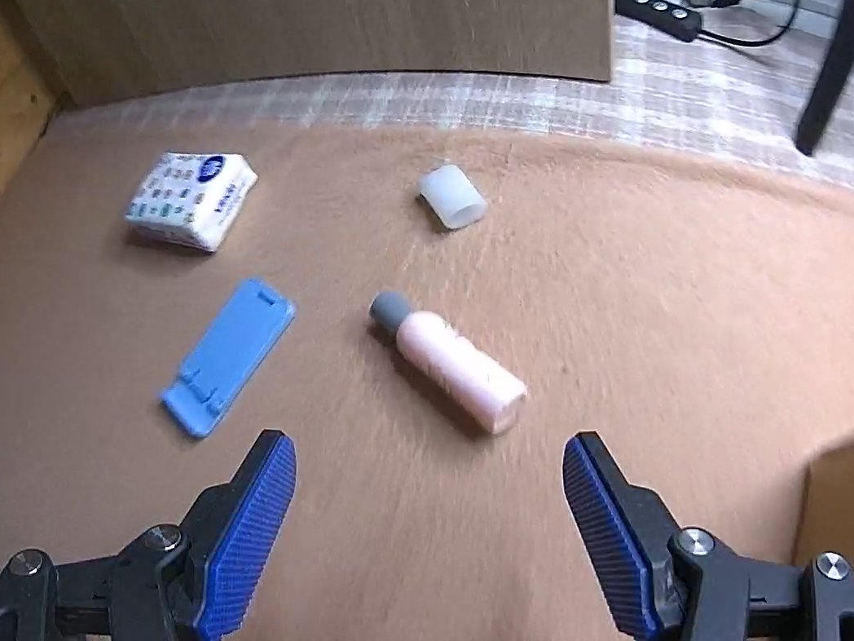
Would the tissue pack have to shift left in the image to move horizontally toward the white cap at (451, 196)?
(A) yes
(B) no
B
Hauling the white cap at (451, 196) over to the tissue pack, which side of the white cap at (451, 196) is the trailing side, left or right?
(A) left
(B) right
B
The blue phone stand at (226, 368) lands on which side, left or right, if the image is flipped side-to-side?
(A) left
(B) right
B
